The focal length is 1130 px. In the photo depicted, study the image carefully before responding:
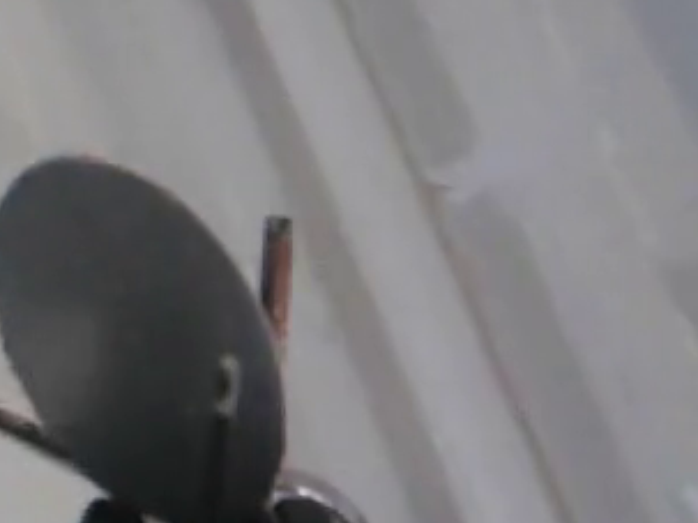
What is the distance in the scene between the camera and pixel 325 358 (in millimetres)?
408

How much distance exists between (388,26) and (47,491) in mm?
219

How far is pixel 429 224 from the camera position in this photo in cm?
44.0

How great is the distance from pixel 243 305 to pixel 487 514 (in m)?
0.33

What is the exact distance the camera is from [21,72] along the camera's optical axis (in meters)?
0.39

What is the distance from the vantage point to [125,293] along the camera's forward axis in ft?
0.35

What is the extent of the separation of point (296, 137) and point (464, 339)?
0.10 meters

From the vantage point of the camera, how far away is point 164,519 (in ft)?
0.35

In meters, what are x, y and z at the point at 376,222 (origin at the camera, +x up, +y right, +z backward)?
(0.015, 0.010, -0.432)

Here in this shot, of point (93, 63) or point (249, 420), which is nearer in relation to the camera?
point (249, 420)

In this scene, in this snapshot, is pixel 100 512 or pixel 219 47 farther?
pixel 219 47

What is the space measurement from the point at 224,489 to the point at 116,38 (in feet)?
1.07

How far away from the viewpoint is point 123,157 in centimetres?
39.4

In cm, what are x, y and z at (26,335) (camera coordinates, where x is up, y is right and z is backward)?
(-0.7, -3.1, -10.7)

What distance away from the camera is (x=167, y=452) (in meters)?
0.11

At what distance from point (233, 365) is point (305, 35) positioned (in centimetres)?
35.0

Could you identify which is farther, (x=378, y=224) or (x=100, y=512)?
(x=378, y=224)

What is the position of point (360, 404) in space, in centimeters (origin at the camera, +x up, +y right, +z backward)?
(-5.1, 0.4, -40.9)

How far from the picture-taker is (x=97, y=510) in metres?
0.11

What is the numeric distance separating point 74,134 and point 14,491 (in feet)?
0.41

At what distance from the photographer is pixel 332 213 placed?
42.4cm
